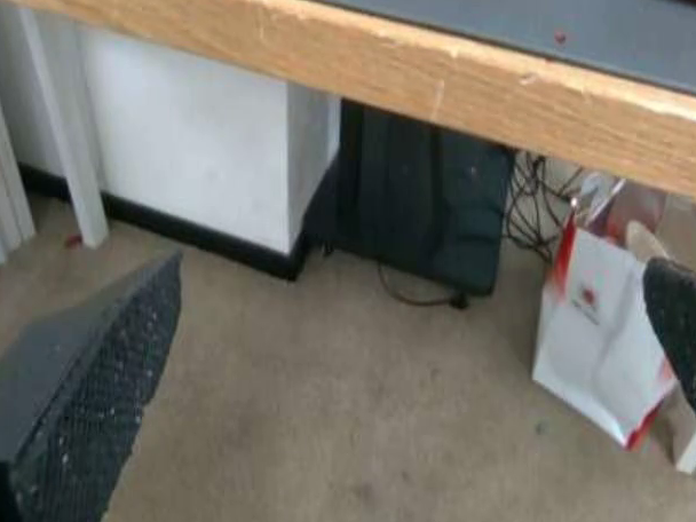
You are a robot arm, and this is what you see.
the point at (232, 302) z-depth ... 47.3 in
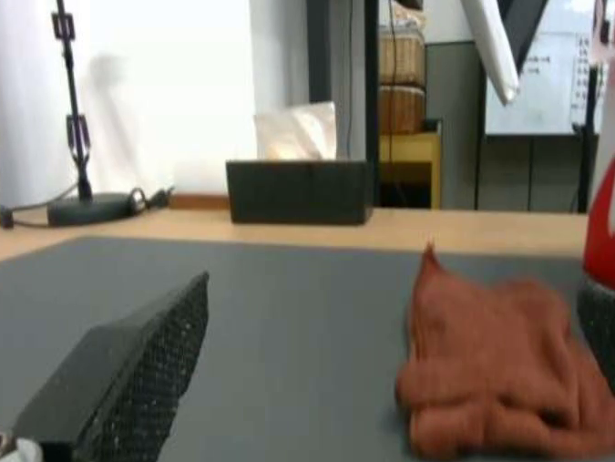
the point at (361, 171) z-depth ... 27.1 in
